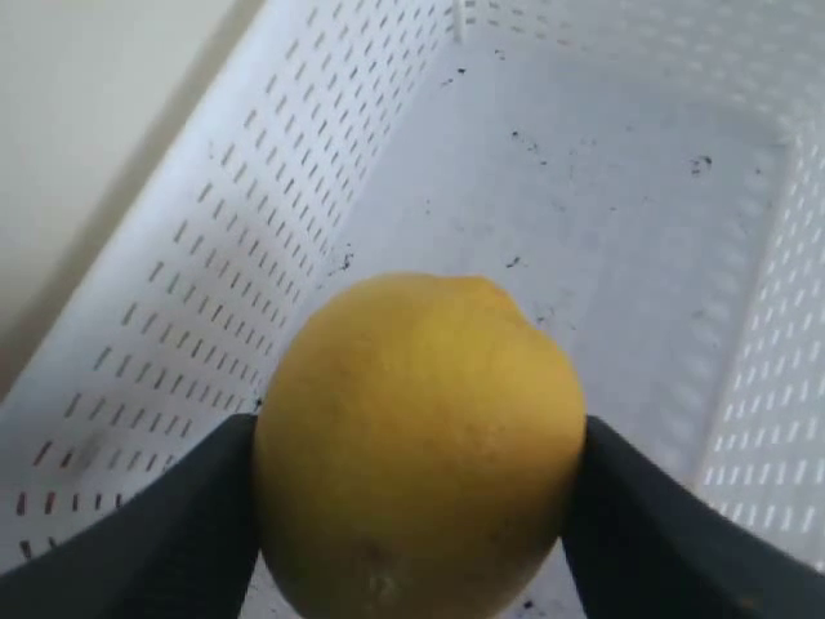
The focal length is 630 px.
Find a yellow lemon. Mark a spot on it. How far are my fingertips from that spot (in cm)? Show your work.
Where the fingertips would meet: at (417, 461), depth ≈ 12.0 cm
Yellow lemon: at (419, 435), depth ≈ 8.9 cm
Forward = object depth − fingertip depth = 8.9 − 12.0 = -3.1 cm
Right of the fingertips ≈ 0.0 cm
Down from the fingertips ≈ -1.2 cm
Straight-line distance = √(forward² + right² + down²) = √((-3.1)² + 0.0² + (-1.2)²) = 3.3 cm
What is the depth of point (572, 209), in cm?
21.1
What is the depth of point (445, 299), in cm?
10.0
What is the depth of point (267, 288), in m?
0.184
